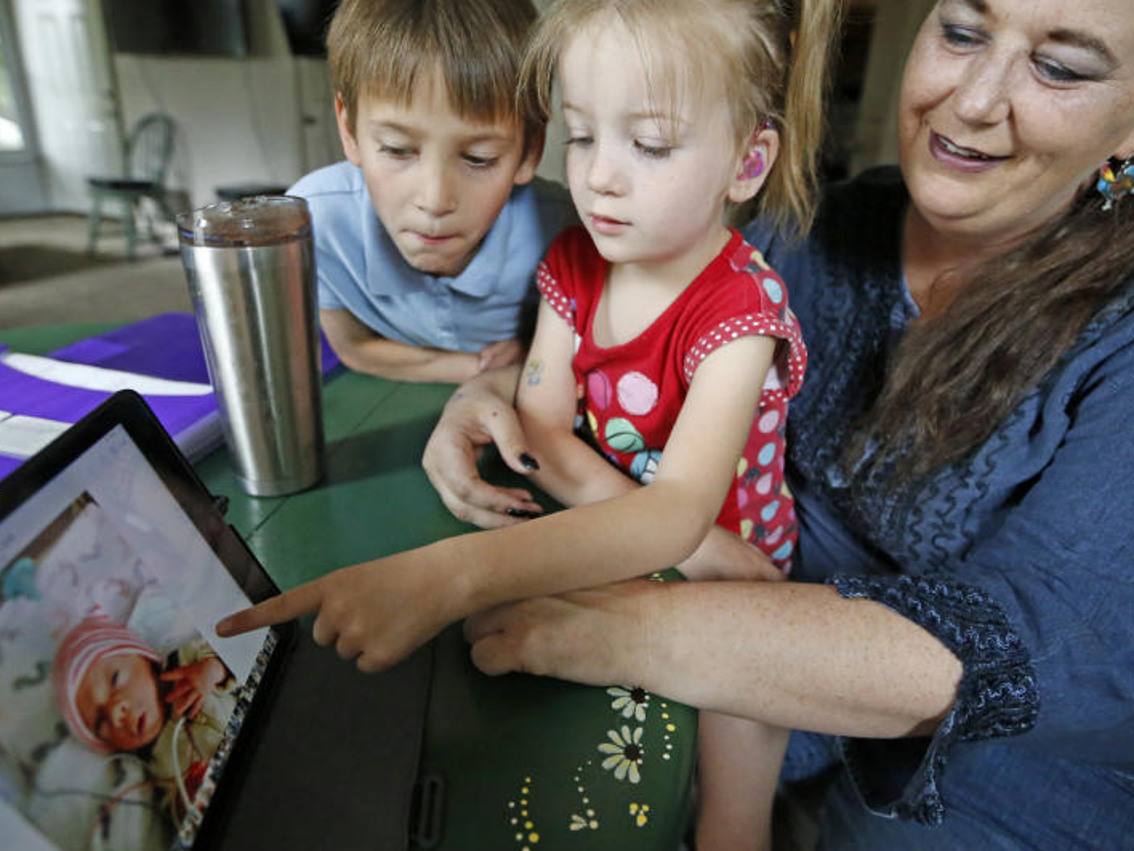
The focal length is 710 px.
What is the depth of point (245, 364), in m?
0.696
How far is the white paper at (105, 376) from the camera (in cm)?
93.1
